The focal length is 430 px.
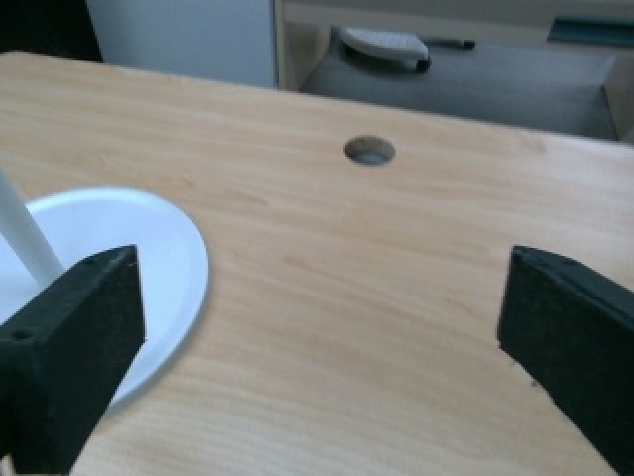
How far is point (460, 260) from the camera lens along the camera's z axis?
320 mm

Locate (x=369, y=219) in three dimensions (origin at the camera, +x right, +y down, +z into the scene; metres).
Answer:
(0.041, -0.015, 0.349)

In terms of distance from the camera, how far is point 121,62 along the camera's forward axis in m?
1.653

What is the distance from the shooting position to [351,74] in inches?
72.79

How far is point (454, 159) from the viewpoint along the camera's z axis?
40.9cm

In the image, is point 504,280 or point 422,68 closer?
point 504,280

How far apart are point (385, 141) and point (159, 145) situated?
22.4 cm

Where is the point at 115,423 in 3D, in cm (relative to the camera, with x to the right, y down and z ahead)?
(-11.1, 10.3, 22.9)

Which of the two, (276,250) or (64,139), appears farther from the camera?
(64,139)

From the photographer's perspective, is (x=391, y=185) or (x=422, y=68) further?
(x=422, y=68)

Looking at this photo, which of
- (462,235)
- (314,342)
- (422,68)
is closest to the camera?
(314,342)

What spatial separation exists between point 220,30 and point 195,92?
3.667 ft

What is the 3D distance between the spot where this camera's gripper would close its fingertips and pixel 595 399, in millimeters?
62

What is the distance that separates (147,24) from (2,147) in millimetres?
1330

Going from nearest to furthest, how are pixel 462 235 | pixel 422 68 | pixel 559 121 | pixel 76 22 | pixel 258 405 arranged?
1. pixel 258 405
2. pixel 462 235
3. pixel 76 22
4. pixel 559 121
5. pixel 422 68

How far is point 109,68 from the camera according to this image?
1.773ft

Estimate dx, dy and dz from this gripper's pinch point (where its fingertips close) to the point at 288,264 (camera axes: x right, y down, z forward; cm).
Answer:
(-2.1, 1.1, 20.0)

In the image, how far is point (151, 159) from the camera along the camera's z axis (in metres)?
0.401

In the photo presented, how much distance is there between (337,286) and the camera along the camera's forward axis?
0.299 m

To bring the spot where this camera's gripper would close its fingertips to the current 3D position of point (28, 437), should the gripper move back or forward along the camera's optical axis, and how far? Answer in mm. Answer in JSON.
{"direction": "back", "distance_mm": 54}

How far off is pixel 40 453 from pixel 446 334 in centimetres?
24.9

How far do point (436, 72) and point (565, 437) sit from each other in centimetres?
185.7

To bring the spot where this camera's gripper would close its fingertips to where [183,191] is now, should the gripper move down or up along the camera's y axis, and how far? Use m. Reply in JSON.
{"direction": "up", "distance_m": 0.049}

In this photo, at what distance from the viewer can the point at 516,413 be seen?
24.2 centimetres

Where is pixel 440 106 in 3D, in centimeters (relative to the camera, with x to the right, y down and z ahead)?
(46.7, -50.1, 167.3)

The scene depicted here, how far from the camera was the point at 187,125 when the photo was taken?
443 mm

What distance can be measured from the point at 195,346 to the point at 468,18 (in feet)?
4.336
